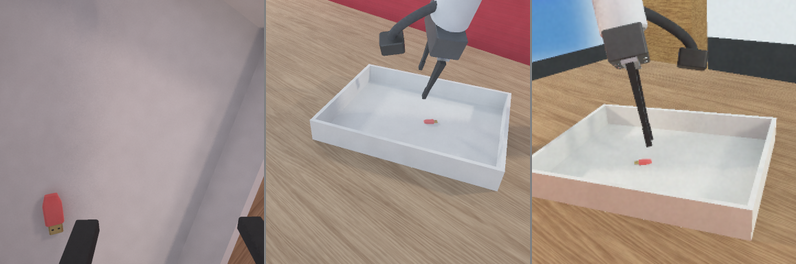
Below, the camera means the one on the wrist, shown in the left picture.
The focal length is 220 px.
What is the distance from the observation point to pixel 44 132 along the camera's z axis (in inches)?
5.24

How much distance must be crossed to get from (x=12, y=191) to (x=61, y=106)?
57 mm

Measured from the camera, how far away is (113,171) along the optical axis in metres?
0.15

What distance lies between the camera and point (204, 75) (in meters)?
0.16

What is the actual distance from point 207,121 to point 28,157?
4.86 inches

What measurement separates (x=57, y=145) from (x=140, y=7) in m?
0.10

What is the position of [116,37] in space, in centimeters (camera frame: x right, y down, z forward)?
(-0.9, -5.7, 13.5)

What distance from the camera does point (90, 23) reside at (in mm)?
130

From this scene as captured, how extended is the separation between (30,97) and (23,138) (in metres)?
0.02

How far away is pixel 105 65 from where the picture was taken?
0.447 ft

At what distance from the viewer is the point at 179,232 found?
17.8cm

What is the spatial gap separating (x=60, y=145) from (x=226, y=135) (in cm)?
12.4

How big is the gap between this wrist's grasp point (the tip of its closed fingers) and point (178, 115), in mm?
81

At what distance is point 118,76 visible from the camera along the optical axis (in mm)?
140

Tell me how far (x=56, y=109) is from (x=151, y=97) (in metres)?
0.06

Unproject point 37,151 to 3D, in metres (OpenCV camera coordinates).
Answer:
(-0.055, 0.011, 0.134)

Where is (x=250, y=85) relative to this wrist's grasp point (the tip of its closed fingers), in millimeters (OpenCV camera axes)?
(77, -79, 72)

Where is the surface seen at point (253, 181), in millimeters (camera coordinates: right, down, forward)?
(80, 33, 142)

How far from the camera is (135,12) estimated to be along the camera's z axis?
0.14 m

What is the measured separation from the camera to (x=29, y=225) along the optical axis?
0.461 ft
